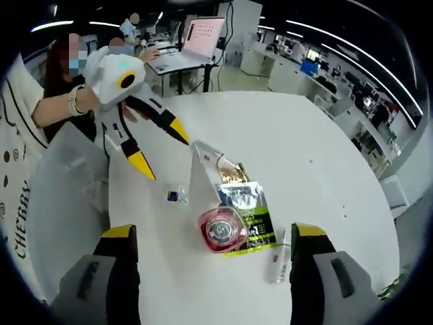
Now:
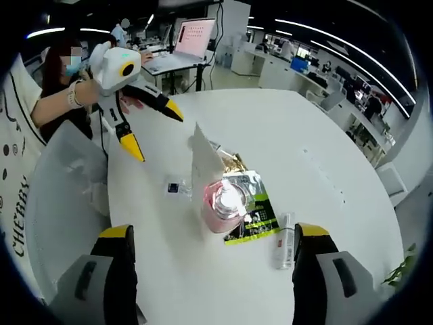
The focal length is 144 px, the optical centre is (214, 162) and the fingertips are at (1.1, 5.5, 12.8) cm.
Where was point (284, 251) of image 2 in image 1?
[279, 267]
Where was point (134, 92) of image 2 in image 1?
[138, 104]
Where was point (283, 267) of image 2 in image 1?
[277, 282]
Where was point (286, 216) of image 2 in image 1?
[284, 231]
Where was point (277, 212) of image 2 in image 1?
[276, 226]
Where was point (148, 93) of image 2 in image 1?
[152, 108]
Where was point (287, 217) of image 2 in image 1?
[286, 232]
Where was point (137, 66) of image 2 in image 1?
[139, 75]
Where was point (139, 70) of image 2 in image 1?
[142, 78]
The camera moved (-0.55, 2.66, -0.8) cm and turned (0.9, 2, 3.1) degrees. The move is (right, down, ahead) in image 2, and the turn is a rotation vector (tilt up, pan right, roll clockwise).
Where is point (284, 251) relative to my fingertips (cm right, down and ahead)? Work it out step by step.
In image 1: (279, 267)
Lens distortion: too large to triangulate
Depth: about 20.4 cm
Right of the camera: about 12.9 cm
Down from the camera: about 16.3 cm
From the fingertips = (right, down, depth) - fingertips = (12.9, 16.3, 20.4) - (1.1, 5.5, 12.8) = (11.8, 10.8, 7.6) cm
Would the fingertips close on that exact spot? no
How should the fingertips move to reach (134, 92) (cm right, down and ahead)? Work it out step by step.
In image 1: (138, 104)
Lens distortion: too large to triangulate
Depth: about 20.0 cm
Right of the camera: about -13.8 cm
Down from the camera: about -12.3 cm
From the fingertips = (right, down, depth) - fingertips = (-13.8, -12.3, 20.0) - (1.1, 5.5, 12.8) = (-14.9, -17.8, 7.2) cm
Would the fingertips close on that exact spot? no
